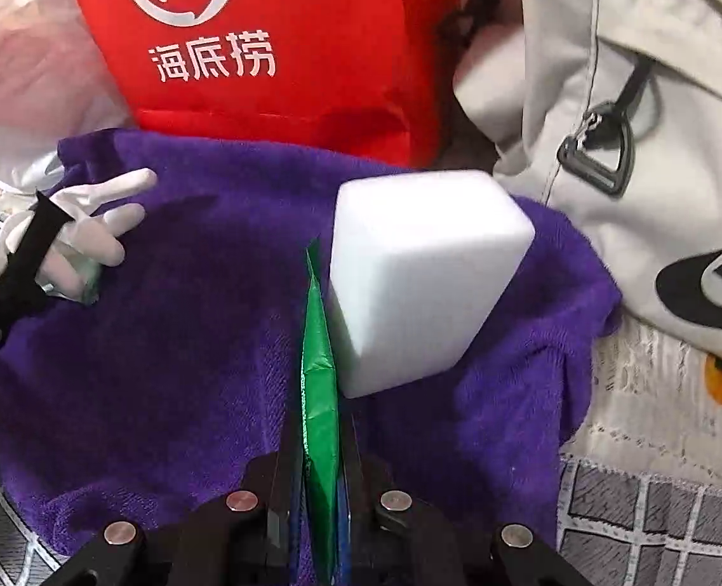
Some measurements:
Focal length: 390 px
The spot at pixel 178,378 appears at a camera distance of 160 mm.
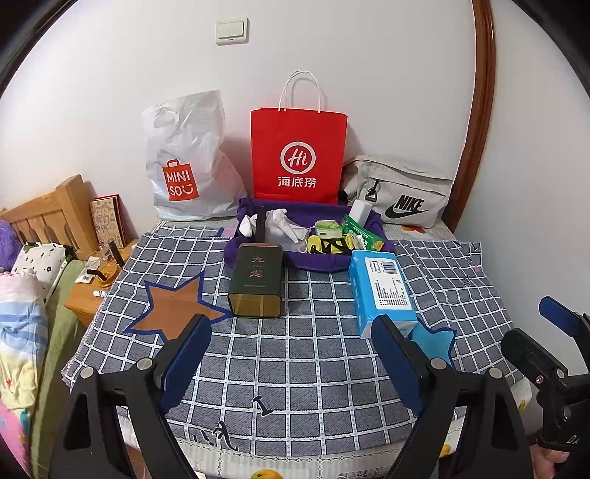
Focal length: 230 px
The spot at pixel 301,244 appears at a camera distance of 494 mm.
